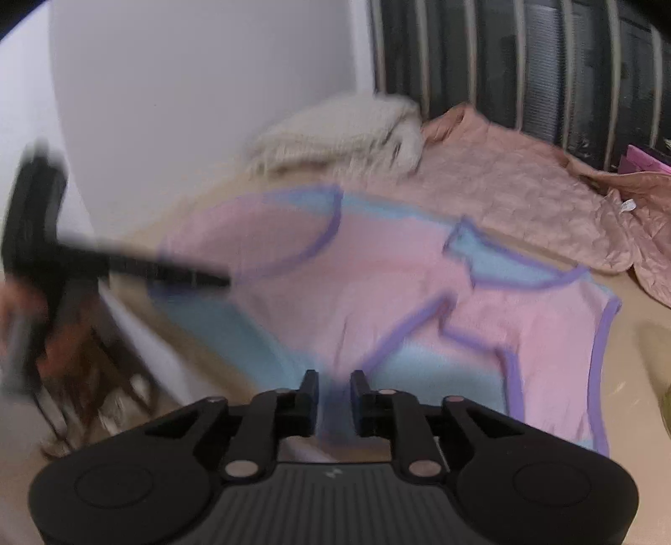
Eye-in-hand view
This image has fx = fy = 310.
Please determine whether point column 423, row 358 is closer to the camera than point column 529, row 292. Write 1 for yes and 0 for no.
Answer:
1
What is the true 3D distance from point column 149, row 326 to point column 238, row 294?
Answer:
approx. 3.8 in
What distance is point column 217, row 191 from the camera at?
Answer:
approx. 21.1 in
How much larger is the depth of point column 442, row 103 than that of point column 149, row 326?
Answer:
approx. 17.8 in
